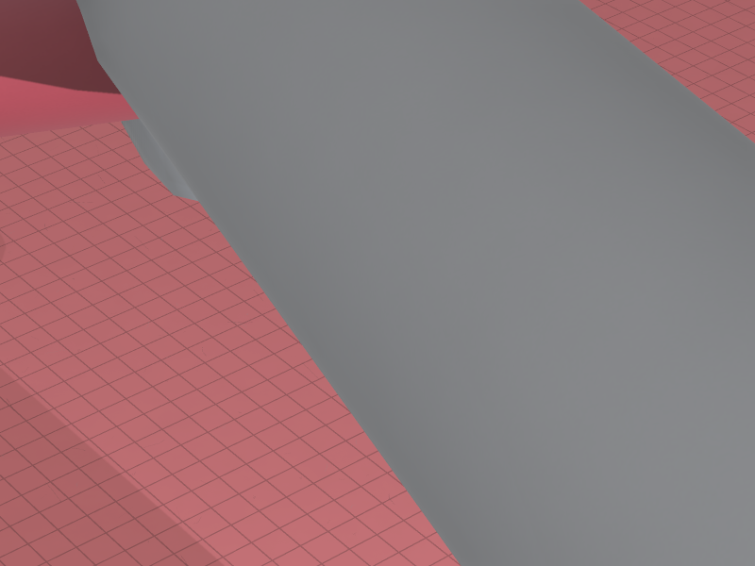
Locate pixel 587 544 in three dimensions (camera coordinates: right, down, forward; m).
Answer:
(0.029, 0.036, 0.309)

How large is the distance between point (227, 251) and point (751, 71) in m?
0.94

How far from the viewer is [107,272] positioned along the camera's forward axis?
3099 mm

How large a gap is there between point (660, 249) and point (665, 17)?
11.251 ft

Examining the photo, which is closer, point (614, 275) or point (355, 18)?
point (614, 275)

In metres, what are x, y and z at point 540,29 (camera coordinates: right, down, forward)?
(0.028, -0.044, 0.396)

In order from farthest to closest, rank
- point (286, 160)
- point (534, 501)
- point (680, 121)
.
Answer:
point (286, 160)
point (680, 121)
point (534, 501)

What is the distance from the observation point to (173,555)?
2613mm

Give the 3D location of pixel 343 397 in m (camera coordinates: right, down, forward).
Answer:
(-0.006, 0.020, 0.403)

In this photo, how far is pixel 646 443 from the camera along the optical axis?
30.7 cm

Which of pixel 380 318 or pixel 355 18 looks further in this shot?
pixel 355 18

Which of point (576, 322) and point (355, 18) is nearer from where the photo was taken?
point (576, 322)

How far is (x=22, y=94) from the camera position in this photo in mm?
534

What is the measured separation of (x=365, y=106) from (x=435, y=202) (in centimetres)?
3.4

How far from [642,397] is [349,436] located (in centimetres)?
249.0

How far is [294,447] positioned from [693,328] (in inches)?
97.34

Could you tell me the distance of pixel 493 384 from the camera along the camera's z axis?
337 millimetres

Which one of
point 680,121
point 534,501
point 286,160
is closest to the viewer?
point 534,501

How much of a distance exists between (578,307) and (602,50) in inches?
3.07

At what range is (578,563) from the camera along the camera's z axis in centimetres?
31.1

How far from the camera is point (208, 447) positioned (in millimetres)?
2778

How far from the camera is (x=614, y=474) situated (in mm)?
310

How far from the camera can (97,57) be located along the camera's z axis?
20.81 inches
